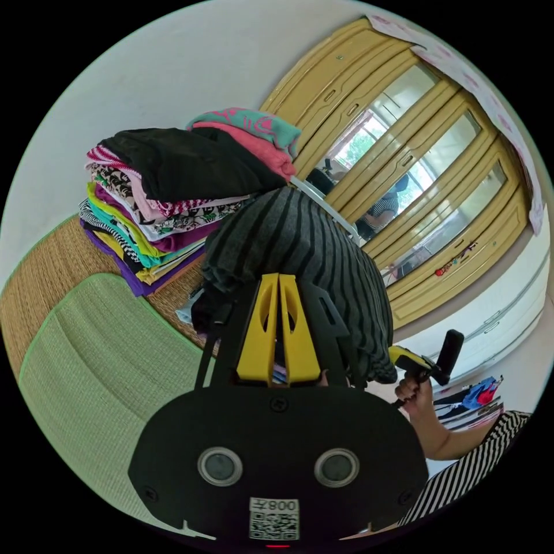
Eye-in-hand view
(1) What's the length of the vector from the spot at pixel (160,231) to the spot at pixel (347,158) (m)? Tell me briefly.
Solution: roughly 0.829m
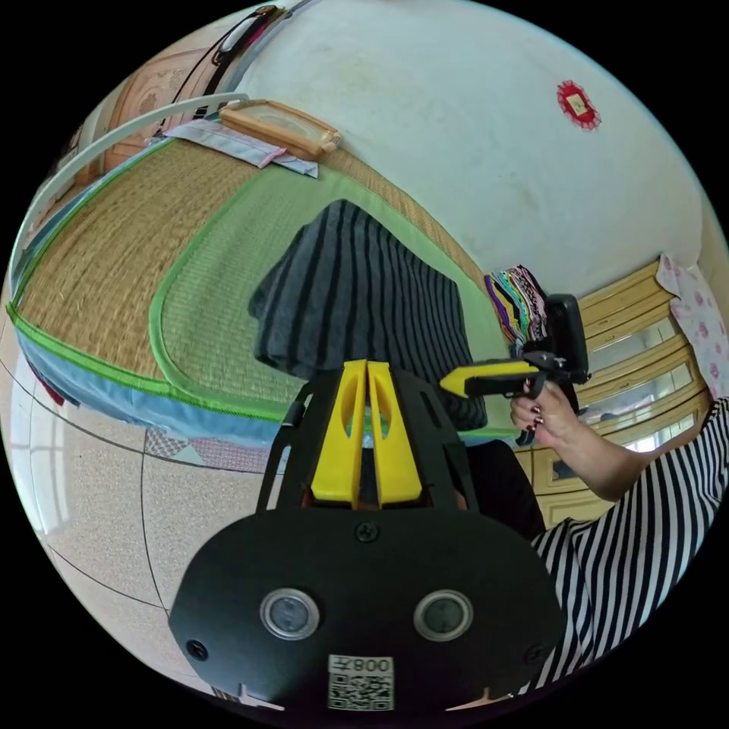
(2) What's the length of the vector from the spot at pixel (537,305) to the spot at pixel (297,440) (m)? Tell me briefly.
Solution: roughly 1.169m
